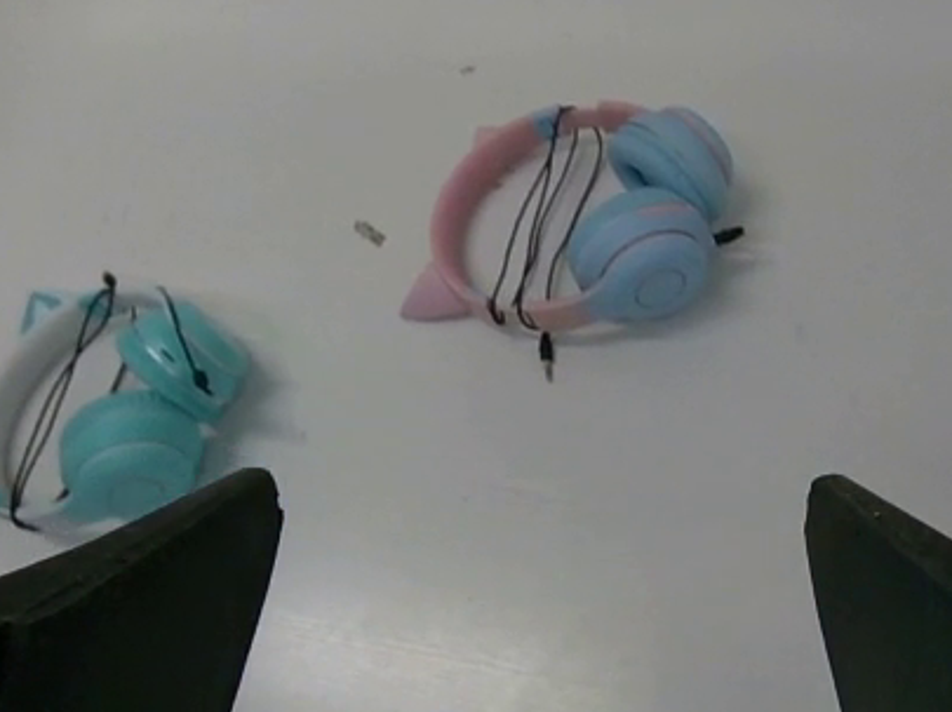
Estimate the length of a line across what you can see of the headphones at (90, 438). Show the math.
True size: about 16.8 cm
Edges: (42, 525), (171, 296)
Apparent size = sqrt((171 - 42)^2 + (525 - 296)^2) = 263 px
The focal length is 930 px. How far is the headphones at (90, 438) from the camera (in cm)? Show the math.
Depth = focal length * true size / apparent size = 930 * 16.8 / 263 = 59.4 cm
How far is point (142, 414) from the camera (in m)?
0.560
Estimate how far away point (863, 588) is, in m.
0.120
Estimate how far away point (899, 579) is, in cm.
10.6
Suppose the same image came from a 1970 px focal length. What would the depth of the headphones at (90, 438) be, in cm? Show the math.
Depth = focal length * true size / apparent size = 1970 * 16.8 / 263 = 125.8 cm
